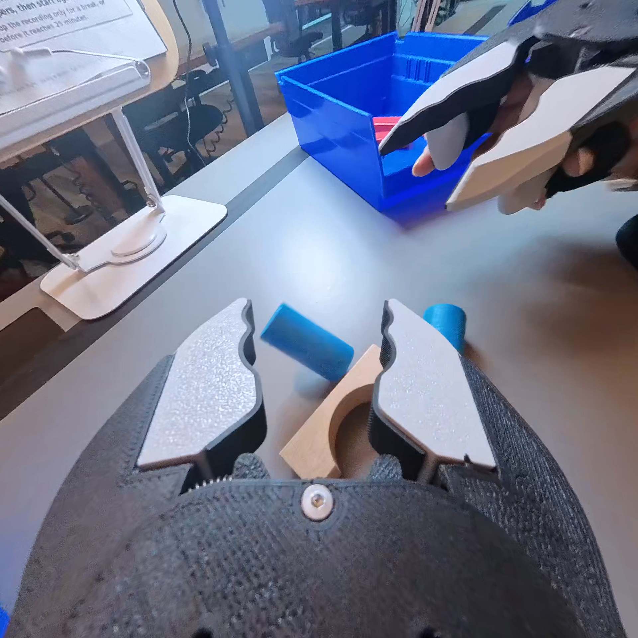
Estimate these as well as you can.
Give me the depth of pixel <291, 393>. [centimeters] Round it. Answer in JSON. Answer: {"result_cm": 20}
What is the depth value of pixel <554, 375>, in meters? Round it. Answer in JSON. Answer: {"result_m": 0.18}
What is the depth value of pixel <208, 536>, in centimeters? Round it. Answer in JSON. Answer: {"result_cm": 5}
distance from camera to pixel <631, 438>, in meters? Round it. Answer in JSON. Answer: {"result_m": 0.15}
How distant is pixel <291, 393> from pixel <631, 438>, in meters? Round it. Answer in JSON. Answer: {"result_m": 0.20}
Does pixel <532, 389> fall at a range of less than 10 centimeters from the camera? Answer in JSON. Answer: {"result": false}
